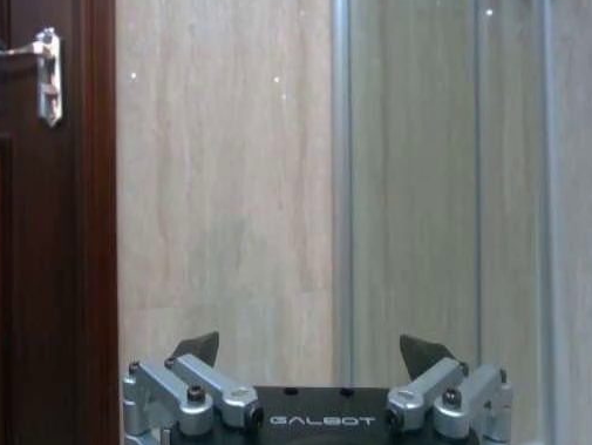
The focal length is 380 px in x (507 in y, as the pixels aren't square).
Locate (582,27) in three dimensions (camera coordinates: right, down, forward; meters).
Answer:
(0.919, -0.469, 1.235)

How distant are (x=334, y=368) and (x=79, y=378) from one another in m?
0.560

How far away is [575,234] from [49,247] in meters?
1.485

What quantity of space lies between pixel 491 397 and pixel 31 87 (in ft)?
2.968

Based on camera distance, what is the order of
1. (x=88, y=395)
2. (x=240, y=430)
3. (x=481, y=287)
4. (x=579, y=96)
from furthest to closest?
(x=579, y=96), (x=88, y=395), (x=481, y=287), (x=240, y=430)

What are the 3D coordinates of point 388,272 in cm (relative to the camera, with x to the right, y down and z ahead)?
(21.8, 9.0, 91.1)

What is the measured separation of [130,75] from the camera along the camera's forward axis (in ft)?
2.501

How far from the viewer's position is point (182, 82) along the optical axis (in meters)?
0.805

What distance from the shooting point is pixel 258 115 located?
878 millimetres

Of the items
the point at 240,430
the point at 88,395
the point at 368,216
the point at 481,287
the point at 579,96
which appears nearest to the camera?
the point at 240,430

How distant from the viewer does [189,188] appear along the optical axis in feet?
2.660

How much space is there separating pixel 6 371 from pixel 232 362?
445 mm

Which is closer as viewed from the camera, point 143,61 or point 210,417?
point 210,417

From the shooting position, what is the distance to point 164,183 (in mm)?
790

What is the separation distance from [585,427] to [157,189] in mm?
1375

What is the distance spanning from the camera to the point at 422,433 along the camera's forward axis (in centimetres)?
12.9

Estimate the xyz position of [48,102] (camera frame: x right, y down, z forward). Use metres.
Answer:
(-0.509, -0.184, 0.774)

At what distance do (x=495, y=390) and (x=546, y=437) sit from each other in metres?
0.538

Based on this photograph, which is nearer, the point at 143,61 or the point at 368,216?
the point at 143,61

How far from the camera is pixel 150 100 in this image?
30.62 inches

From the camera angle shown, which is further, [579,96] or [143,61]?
[579,96]

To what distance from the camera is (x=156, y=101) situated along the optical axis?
783 millimetres

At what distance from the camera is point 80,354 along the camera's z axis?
2.407 ft
